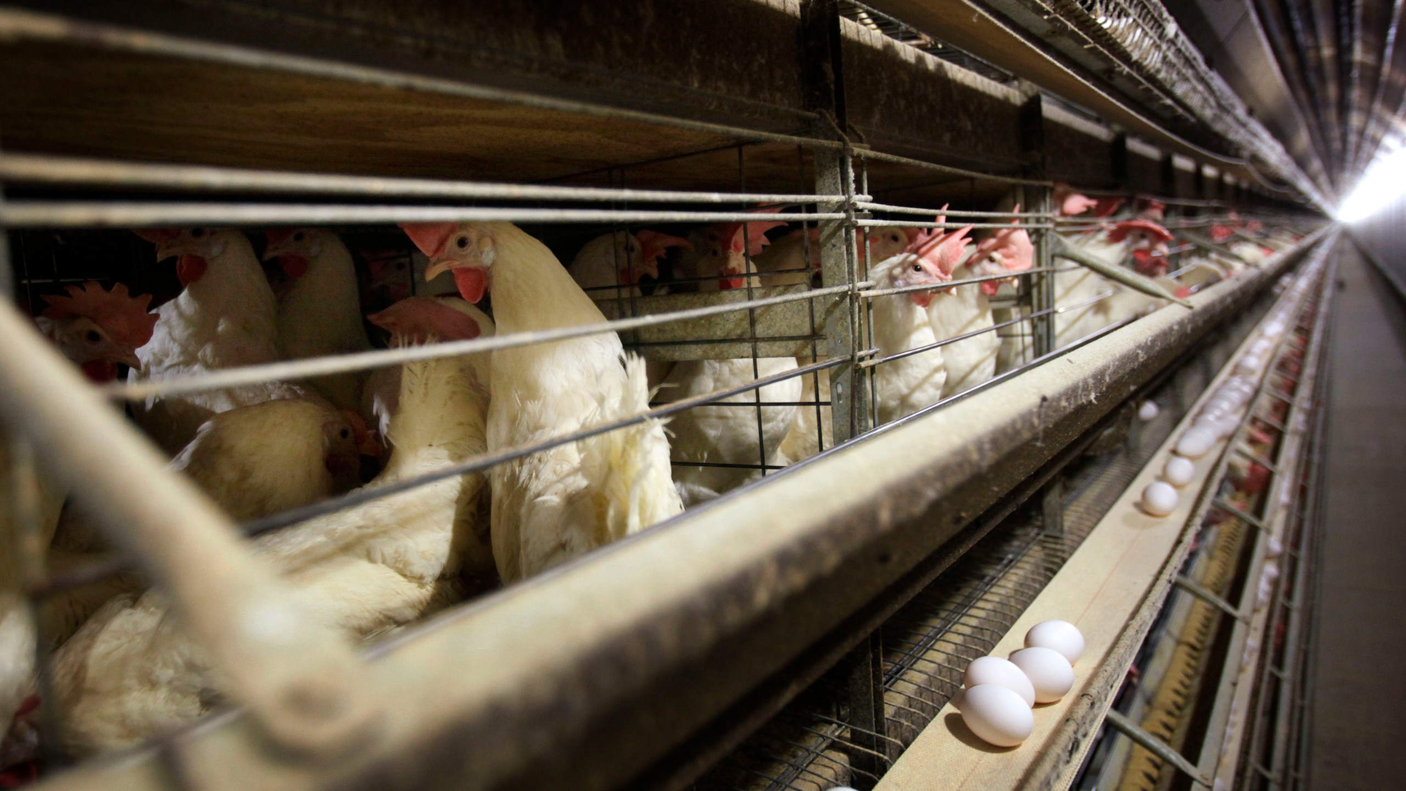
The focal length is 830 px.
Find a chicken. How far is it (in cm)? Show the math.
Pixel: (311, 559)
Opposite edges: (62, 736), (484, 441)
Span in the image = √((484 − 62)² + (736 − 441)²) = 515 px
True span ≈ 30.0 cm
Distance from the camera = focal length × true span ÷ span in the image = 830 × 30.0 ÷ 515 = 48.3 cm
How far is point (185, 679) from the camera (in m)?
0.409
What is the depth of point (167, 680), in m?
0.408
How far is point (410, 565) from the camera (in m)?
0.506
